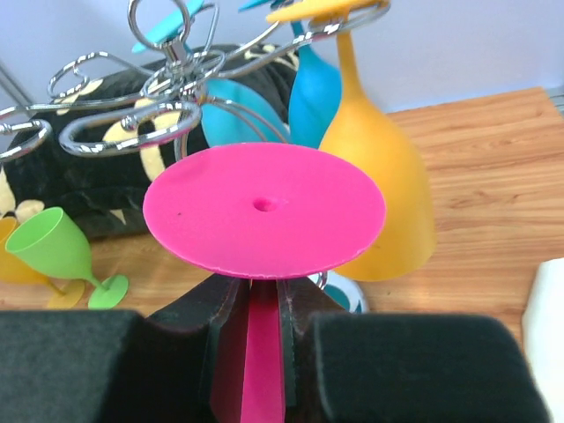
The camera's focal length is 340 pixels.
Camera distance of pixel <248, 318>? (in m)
0.118 meters, roughly.

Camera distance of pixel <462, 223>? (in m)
0.457 meters, roughly.

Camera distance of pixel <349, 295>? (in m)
0.404 meters, roughly.

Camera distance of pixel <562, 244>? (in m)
0.393 meters, roughly.

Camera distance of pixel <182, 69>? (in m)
0.212 meters, roughly.

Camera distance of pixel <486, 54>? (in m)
0.605 meters, roughly.

